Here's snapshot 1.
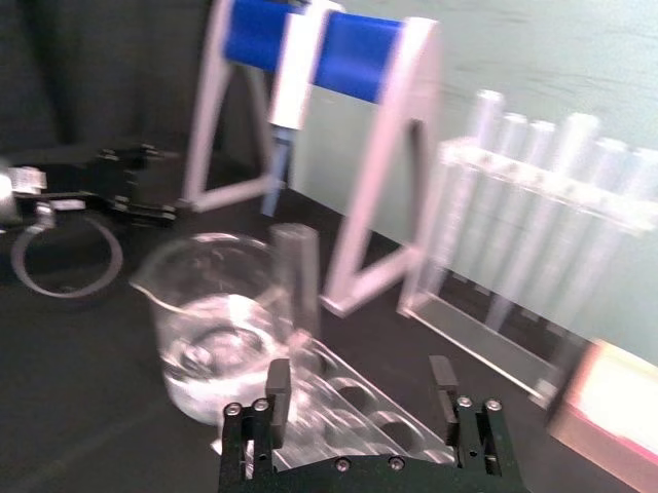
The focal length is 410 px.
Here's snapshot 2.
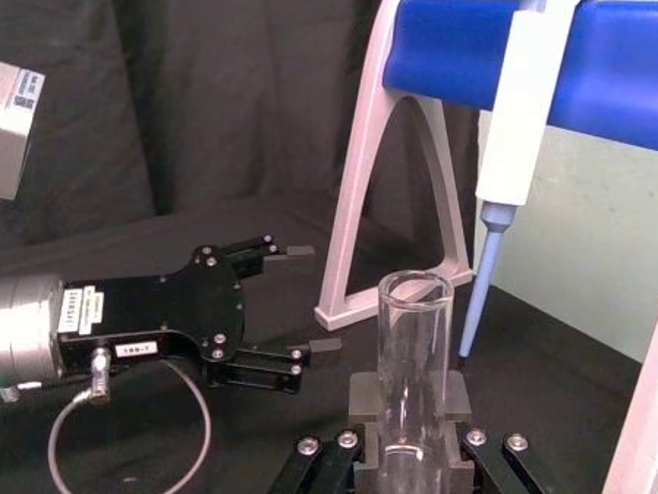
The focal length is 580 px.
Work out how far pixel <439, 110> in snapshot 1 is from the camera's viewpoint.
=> ~76.9 cm
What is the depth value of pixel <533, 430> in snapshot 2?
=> ~39.2 cm
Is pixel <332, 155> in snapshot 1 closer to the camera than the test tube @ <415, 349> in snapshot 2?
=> No
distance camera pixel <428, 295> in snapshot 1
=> ~45.7 cm
